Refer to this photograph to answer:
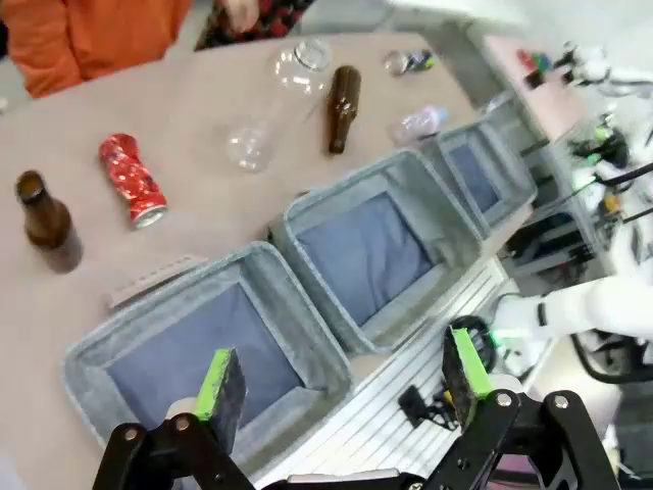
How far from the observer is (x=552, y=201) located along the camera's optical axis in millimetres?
1721

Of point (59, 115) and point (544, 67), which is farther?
point (544, 67)

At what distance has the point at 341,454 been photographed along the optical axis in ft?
2.00

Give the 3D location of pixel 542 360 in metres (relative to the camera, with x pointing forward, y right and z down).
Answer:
(0.898, 0.613, 0.314)

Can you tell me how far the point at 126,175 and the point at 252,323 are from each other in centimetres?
24.9

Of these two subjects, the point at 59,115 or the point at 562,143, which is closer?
the point at 59,115

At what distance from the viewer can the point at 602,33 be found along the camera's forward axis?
195.3cm

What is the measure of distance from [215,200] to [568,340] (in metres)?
1.08

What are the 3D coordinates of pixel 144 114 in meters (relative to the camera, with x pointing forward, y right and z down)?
(0.474, -0.268, -0.199)

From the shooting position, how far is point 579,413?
76 mm

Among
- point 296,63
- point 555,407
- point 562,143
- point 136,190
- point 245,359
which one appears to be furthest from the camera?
point 562,143

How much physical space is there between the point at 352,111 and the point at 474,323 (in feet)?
1.84

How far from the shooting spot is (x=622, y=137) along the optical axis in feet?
2.07

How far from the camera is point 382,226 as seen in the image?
620 millimetres

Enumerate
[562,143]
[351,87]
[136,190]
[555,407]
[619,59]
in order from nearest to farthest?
[555,407], [136,190], [351,87], [562,143], [619,59]

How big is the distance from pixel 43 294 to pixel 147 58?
1.718 feet

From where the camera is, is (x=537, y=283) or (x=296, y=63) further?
(x=537, y=283)

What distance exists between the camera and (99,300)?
0.39 metres

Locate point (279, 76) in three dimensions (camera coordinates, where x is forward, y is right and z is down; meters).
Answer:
(0.373, -0.052, -0.191)

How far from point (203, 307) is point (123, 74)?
38.4cm

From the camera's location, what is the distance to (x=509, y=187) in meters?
0.82

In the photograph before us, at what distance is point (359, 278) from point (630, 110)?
2.99 metres

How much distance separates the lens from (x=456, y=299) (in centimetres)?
85.6
